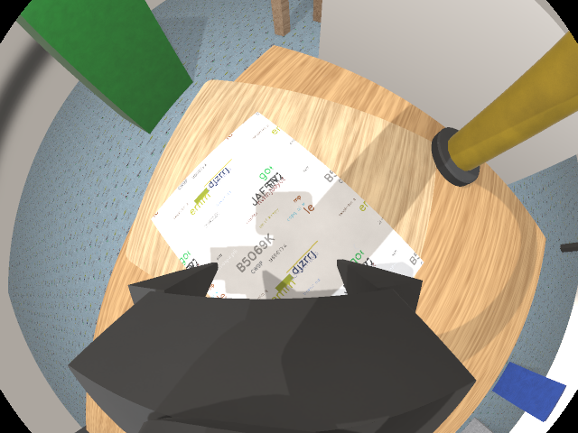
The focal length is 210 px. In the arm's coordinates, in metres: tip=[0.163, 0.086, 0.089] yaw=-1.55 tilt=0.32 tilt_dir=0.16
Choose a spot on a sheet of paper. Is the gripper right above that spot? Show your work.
Sheet of paper: pixel (275, 220)
Where the gripper would land: (283, 260)
Offset right in the picture: about -0.009 m
Offset up in the picture: about 0.045 m
Picture right, in the arm's axes = (cos(yaw), sin(yaw)) = (cos(-1.55), sin(-1.55)) = (0.021, -1.000)
Picture up, in the arm's axes = (-sin(yaw), cos(yaw)) = (1.000, 0.021)
Move = offset right * picture right + offset up * picture up = -0.009 * (0.021, -1.000) + 0.045 * (1.000, 0.021) = (0.045, 0.010) m
New position = tip + move = (0.163, 0.086) + (0.045, 0.010) = (0.208, 0.096) m
Length of the move = sqrt(0.045^2 + 0.010^2) = 0.046 m
Lined up (within 0.02 m)? 0.046 >= 0.02, so no
